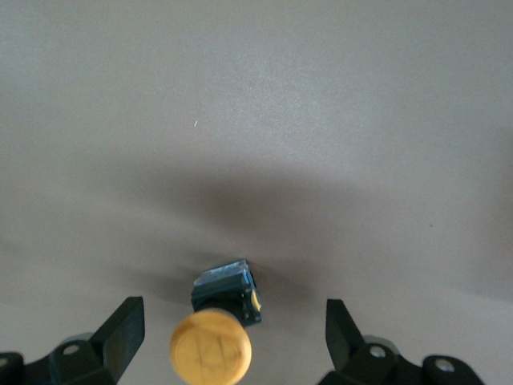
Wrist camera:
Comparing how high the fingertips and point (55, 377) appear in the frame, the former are higher.
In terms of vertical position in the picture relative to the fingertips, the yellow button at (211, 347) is further down.
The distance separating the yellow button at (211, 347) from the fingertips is 2.8 cm.
